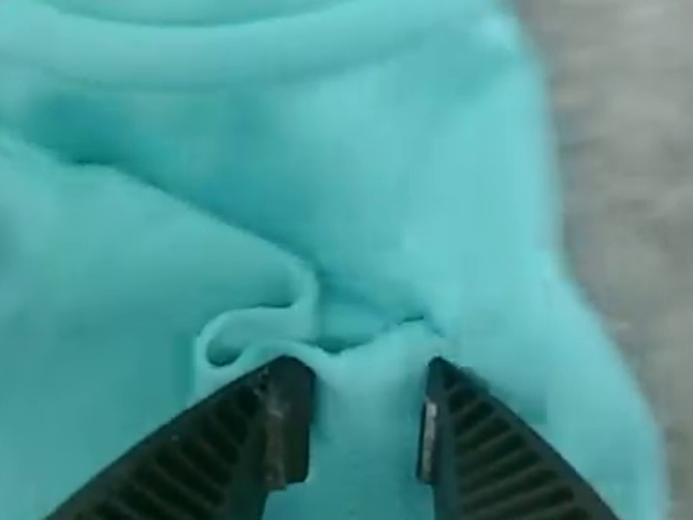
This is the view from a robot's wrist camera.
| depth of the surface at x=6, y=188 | 11.3 cm |
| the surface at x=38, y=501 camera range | 12.1 cm |
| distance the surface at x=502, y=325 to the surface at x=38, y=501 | 7.3 cm |
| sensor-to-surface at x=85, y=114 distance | 11.2 cm |
